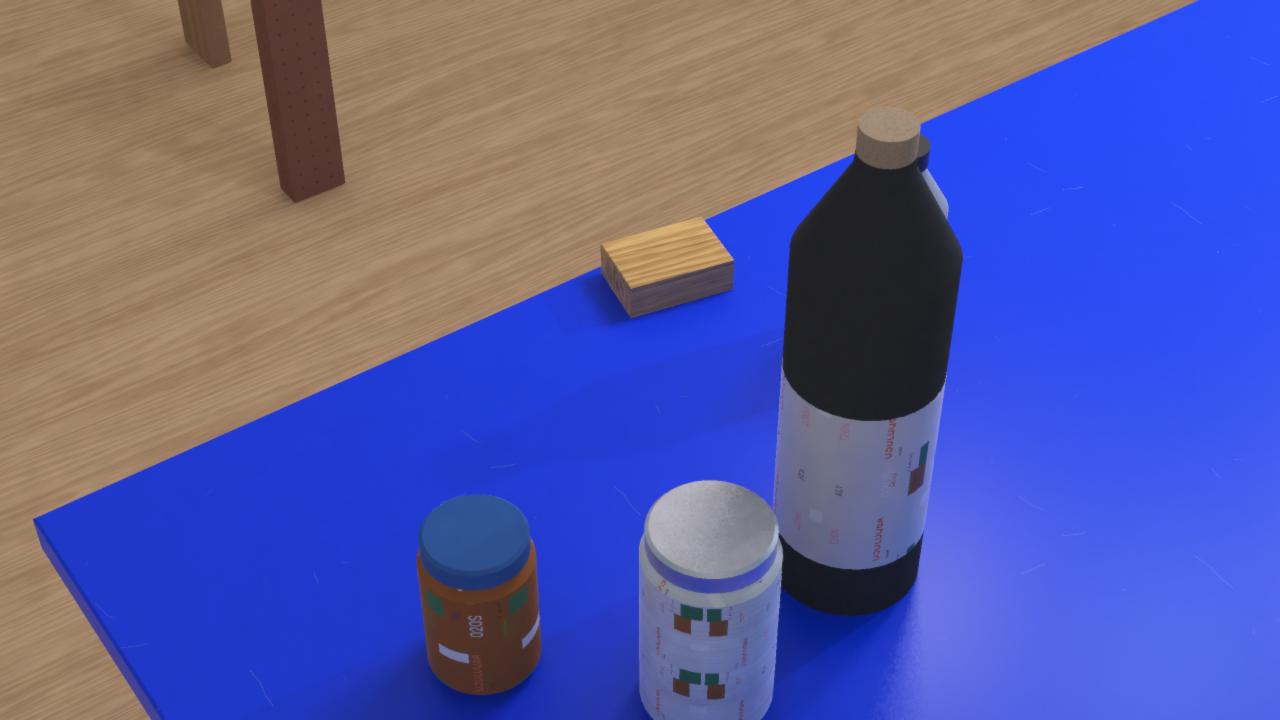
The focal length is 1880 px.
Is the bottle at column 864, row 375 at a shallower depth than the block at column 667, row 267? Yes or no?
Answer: Yes.
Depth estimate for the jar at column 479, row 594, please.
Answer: It's roughly 0.98 m from the lens.
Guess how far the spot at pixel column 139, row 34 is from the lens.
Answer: Roughly 2.77 m from the viewpoint.
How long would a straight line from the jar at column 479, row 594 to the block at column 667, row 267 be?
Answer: 0.36 m or so.
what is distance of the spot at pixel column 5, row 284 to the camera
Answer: The depth is 2.34 m.
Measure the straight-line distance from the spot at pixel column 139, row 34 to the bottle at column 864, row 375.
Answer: roughly 2.06 m
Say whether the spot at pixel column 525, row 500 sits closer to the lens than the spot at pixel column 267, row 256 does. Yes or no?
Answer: Yes.
